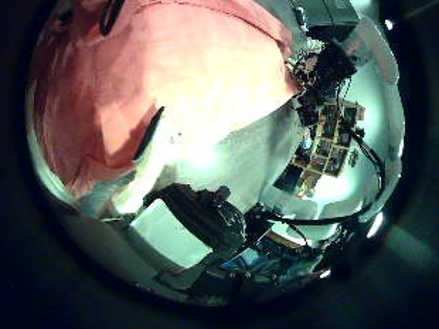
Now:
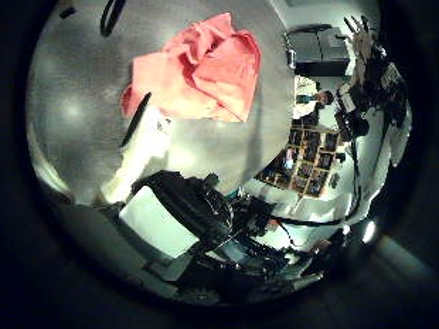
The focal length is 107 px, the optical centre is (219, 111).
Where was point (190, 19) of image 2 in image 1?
out of view
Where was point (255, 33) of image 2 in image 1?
out of view
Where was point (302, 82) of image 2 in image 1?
[316, 50]
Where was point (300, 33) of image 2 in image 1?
out of view
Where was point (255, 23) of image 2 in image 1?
out of view
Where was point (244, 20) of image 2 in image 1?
out of view
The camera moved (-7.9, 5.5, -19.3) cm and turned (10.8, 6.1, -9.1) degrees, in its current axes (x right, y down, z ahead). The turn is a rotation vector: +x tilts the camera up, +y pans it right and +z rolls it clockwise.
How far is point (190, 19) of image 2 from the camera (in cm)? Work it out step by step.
Same point in image 1: out of view, so can't triangulate
Depth by eye: about 19.6 cm
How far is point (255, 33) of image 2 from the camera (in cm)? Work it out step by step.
Same point in image 1: out of view, so can't triangulate
Depth by eye: about 38.4 cm
